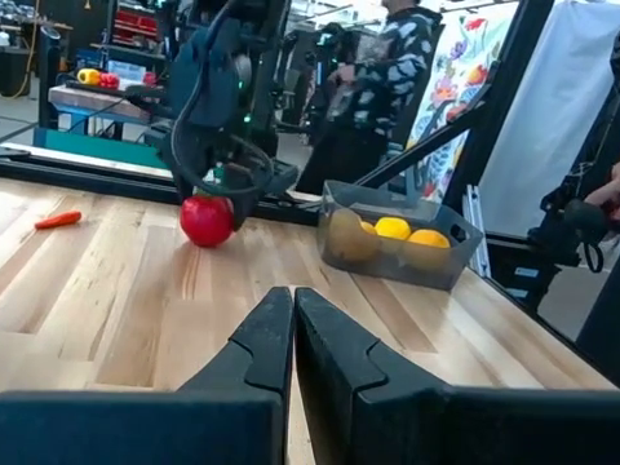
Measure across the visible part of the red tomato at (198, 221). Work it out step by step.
Real span ≈ 6.4 cm
Edges: (180, 221), (233, 221)
Span in pixels = 233 − 180 = 53 px
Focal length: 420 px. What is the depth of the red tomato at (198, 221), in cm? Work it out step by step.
Distance = focal length × real span / span in pixels = 420 × 6.4 / 53 = 50.7 cm
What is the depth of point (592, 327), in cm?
205.2
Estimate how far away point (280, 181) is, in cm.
45.7
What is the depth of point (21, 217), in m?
0.486
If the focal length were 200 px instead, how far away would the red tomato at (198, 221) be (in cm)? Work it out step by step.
Distance = focal length × real span / span in pixels = 200 × 6.4 / 53 = 24.2 cm
